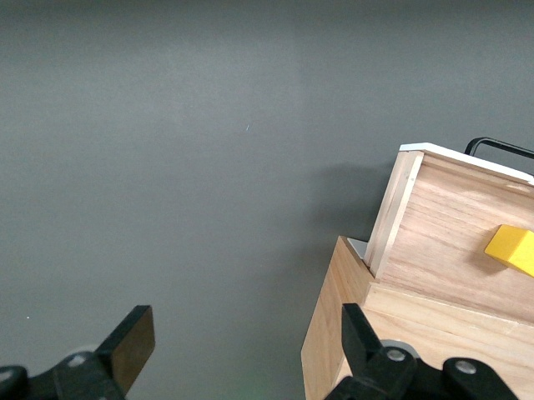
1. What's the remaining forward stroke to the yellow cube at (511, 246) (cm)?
26.4 cm
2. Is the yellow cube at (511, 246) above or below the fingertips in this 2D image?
above
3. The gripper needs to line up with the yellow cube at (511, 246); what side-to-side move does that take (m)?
right 0.332 m
